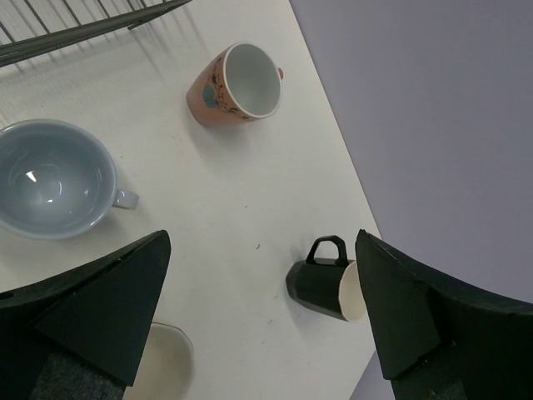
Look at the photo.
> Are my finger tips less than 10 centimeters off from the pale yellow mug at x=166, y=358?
No
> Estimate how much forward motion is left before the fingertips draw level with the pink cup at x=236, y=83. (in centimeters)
It's 27.5 centimeters.
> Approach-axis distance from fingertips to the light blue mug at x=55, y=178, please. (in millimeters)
Approximately 115 millimeters.
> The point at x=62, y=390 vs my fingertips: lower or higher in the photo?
In the photo, the point at x=62, y=390 appears lower than the fingertips.
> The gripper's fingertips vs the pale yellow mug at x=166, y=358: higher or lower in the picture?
In the picture, the gripper's fingertips appear higher than the pale yellow mug at x=166, y=358.
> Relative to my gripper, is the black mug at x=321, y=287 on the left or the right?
right
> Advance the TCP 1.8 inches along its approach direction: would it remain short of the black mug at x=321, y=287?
Yes
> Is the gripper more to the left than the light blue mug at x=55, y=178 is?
No
